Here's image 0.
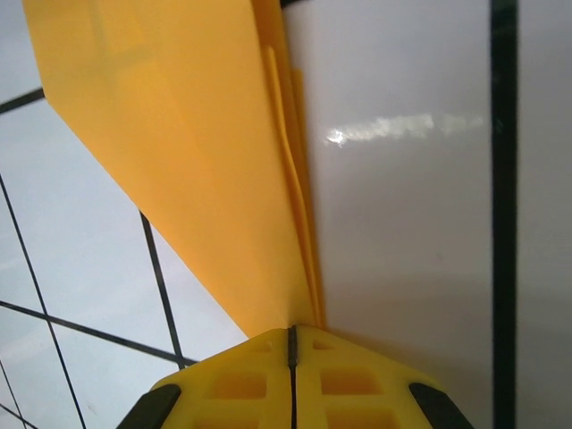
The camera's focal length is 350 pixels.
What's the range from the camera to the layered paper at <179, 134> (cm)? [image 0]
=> 9.4 centimetres.
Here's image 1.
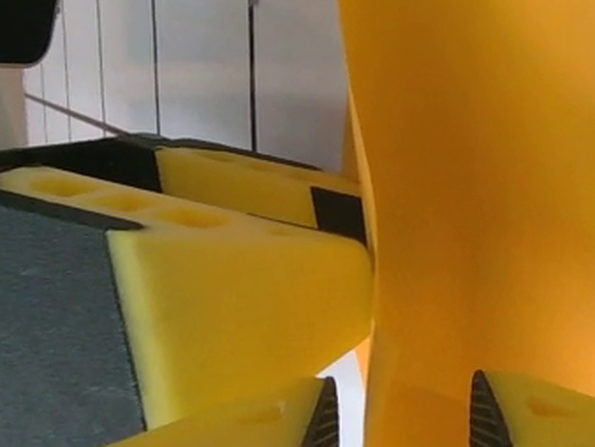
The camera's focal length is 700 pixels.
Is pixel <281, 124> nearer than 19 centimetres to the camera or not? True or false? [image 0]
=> True.
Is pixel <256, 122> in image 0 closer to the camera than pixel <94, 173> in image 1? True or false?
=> True.
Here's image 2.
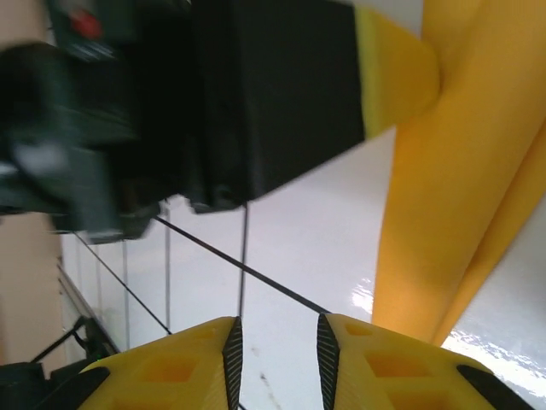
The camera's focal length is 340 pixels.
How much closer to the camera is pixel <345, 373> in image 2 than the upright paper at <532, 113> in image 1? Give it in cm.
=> 4.5 centimetres.
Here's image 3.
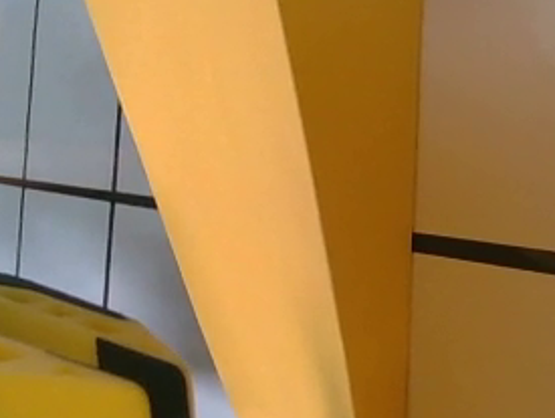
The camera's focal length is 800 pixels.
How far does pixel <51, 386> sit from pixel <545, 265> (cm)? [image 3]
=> 8.7 centimetres.
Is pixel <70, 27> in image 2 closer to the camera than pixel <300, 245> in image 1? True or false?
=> True.
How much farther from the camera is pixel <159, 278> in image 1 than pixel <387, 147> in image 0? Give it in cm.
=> 3.0 centimetres.
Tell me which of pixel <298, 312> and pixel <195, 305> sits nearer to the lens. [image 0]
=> Pixel <298, 312>.
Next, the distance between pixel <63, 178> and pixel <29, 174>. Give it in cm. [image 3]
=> 4.3 centimetres.
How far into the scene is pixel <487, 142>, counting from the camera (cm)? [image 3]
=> 14.7 centimetres.
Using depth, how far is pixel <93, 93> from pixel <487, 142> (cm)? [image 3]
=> 19.3 centimetres.
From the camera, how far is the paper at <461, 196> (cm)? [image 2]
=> 10.9 centimetres.
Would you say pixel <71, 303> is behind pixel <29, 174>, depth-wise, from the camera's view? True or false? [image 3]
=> False.
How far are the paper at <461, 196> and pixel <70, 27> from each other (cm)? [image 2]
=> 11.7 centimetres.
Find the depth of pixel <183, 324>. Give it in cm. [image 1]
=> 10.1 centimetres.
